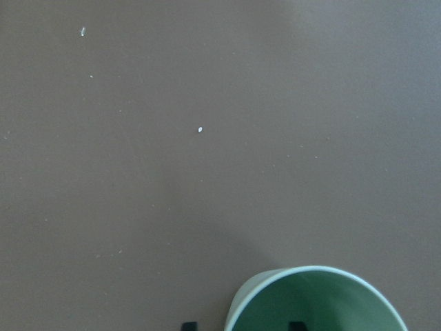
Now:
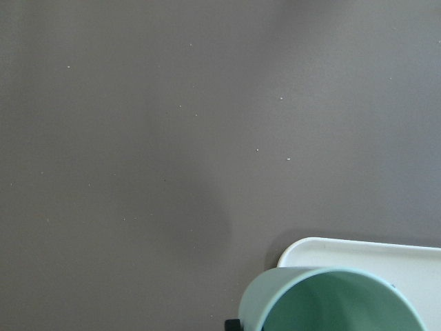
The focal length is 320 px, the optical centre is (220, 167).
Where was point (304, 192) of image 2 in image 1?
out of view
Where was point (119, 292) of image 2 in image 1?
out of view
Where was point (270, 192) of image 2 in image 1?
out of view
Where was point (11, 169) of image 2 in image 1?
[321, 122]
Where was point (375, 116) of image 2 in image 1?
out of view
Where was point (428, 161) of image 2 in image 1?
out of view
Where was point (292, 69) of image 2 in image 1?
out of view
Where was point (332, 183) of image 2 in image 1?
out of view
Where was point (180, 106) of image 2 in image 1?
out of view
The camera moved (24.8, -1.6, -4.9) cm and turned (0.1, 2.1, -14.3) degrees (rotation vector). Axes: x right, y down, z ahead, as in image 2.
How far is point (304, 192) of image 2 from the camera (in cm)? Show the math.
Same point in image 1: out of view, so can't triangulate
Estimated depth ≈ 30.4 cm
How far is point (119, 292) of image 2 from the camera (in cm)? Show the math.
Same point in image 1: out of view, so can't triangulate
Estimated depth ≈ 26.8 cm
